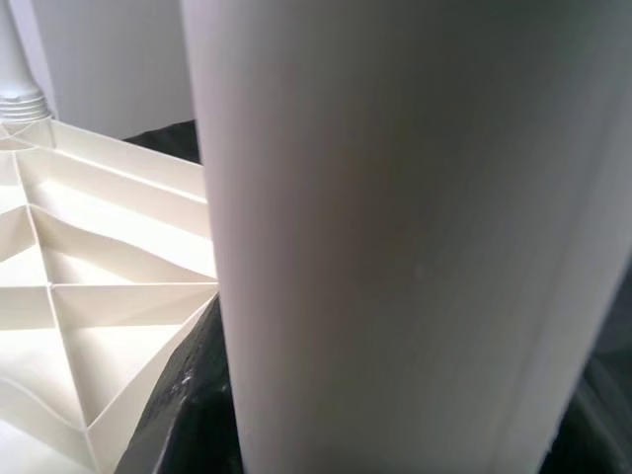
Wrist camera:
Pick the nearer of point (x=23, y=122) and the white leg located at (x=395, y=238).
the white leg located at (x=395, y=238)
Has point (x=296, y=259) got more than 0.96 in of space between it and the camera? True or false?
true
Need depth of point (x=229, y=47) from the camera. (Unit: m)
0.05 m
